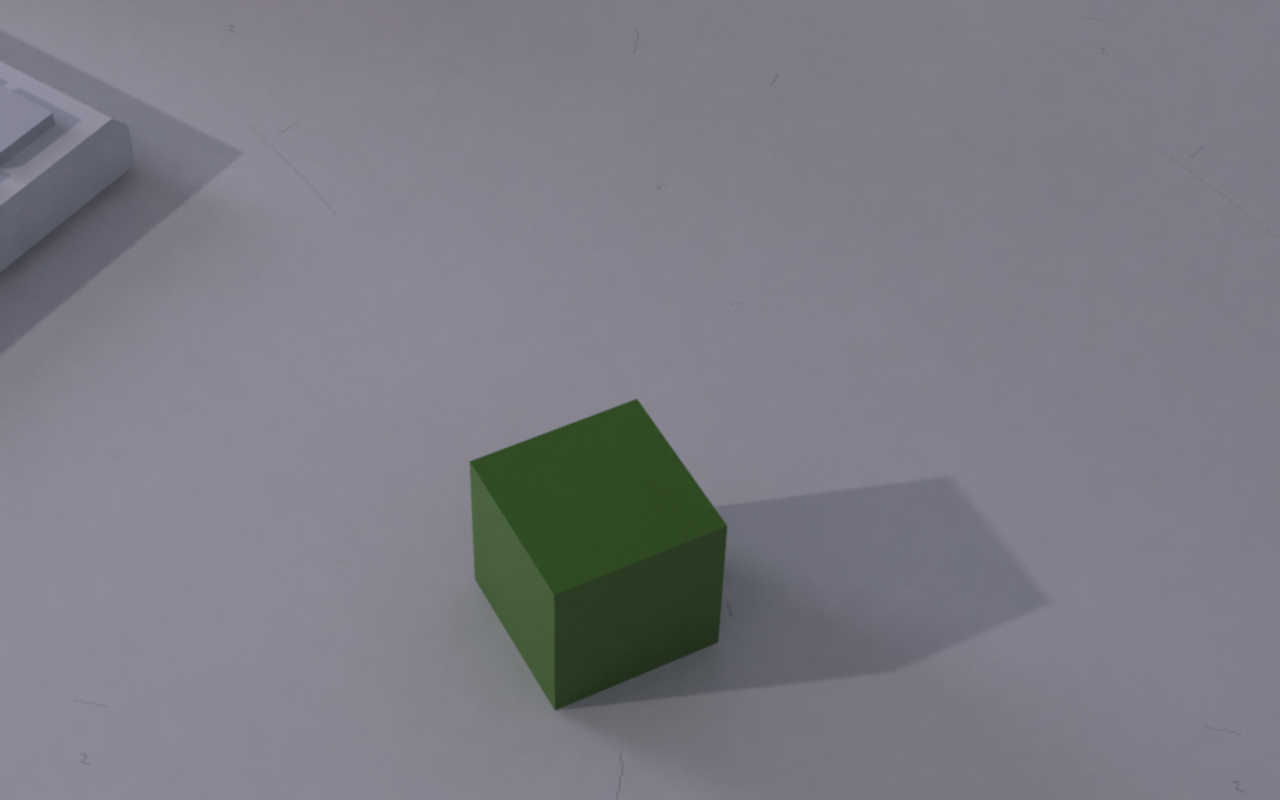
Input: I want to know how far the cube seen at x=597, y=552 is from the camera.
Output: 371 millimetres
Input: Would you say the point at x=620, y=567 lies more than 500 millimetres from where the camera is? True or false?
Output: false
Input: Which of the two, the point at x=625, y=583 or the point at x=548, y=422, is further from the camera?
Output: the point at x=548, y=422
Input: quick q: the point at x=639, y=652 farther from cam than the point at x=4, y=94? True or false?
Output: false
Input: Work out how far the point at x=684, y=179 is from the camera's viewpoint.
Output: 473 millimetres
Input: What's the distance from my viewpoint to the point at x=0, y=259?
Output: 447 millimetres
